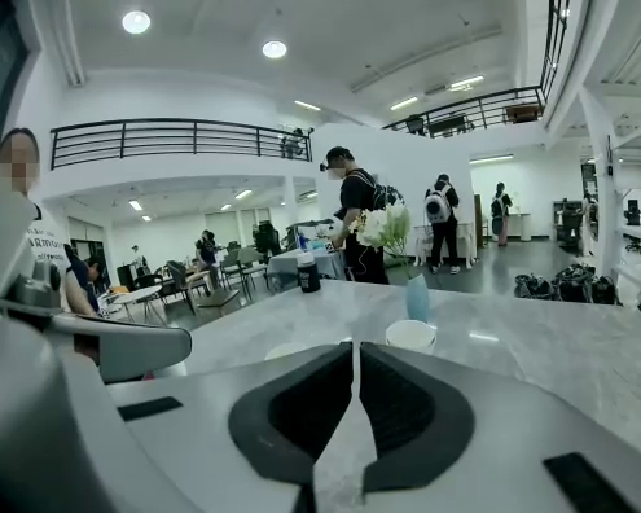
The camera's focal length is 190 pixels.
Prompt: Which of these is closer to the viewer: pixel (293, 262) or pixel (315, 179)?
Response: Pixel (293, 262).

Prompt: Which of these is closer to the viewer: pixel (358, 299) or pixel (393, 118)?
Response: Pixel (358, 299).

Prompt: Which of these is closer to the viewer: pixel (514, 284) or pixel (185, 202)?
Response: Pixel (514, 284).

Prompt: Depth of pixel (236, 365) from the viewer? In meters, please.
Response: 0.40 m or so.

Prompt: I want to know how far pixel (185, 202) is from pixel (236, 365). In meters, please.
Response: They're about 5.23 m apart.

